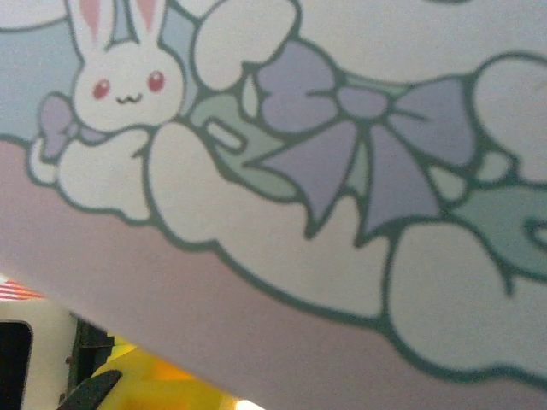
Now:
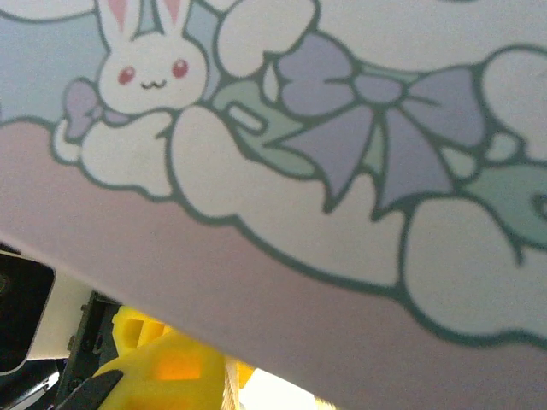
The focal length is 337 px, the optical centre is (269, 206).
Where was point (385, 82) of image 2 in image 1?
moved
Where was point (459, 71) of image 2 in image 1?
moved
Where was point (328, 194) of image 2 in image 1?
moved
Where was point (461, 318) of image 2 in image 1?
moved
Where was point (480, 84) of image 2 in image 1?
moved
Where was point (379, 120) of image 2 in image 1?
moved
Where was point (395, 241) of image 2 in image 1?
moved
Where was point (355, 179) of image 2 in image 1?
moved
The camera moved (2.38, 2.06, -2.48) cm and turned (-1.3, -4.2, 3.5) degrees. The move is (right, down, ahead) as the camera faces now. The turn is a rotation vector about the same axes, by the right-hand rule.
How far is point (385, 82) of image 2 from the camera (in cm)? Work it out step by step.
In image 1: it moved, so can't triangulate
Depth by eye: about 5.8 cm
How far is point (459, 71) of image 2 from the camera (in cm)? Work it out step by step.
In image 1: it moved, so can't triangulate
Depth by eye: about 5.6 cm
